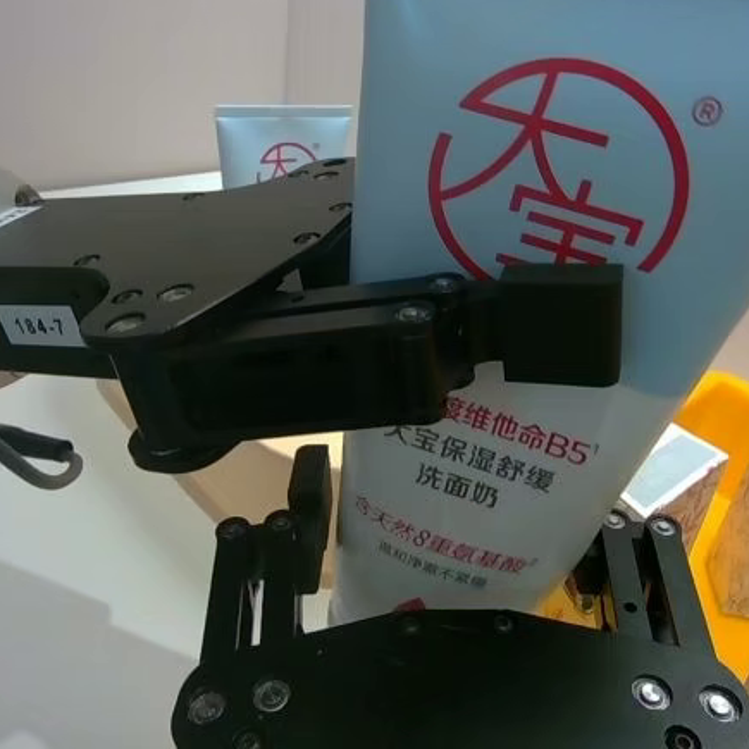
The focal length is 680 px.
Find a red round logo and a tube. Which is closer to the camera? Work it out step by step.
Red round logo: at (541, 185), depth ~ 9.3 cm
Tube: at (266, 142), depth ~ 35.6 cm
Depths: 9.3 < 35.6
Answer: red round logo
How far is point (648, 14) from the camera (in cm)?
7.8
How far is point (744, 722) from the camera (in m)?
0.104
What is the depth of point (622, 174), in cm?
9.0
